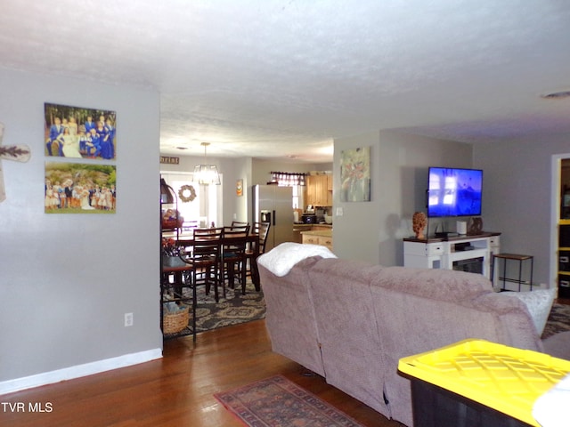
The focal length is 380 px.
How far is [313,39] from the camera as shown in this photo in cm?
221

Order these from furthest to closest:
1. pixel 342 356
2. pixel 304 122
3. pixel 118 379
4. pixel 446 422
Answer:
pixel 304 122, pixel 118 379, pixel 342 356, pixel 446 422

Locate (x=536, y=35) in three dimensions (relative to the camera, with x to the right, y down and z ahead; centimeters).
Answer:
(144, -102, 217)

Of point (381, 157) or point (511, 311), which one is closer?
point (511, 311)

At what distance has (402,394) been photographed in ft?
6.80

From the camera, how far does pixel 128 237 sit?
316 centimetres

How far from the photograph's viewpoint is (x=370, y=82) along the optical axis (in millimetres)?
3025

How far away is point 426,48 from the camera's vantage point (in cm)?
237

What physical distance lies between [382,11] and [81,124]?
2.32m

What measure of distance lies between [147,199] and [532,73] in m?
3.19

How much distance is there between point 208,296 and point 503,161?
4921 millimetres

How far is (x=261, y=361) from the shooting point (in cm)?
316

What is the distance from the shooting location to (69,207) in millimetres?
2896

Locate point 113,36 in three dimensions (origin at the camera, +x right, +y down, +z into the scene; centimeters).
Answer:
(-98, -102, 217)

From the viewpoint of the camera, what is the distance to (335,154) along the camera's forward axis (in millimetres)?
5715

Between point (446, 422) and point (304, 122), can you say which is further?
point (304, 122)

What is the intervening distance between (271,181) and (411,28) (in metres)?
6.46

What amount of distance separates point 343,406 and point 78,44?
2.79m

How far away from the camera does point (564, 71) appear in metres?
2.79

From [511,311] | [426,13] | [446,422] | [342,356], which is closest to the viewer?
[446,422]

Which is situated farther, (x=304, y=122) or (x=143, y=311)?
(x=304, y=122)

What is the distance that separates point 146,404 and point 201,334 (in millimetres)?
1300

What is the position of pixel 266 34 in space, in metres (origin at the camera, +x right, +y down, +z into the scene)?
(-0.10, -1.02, 2.14)
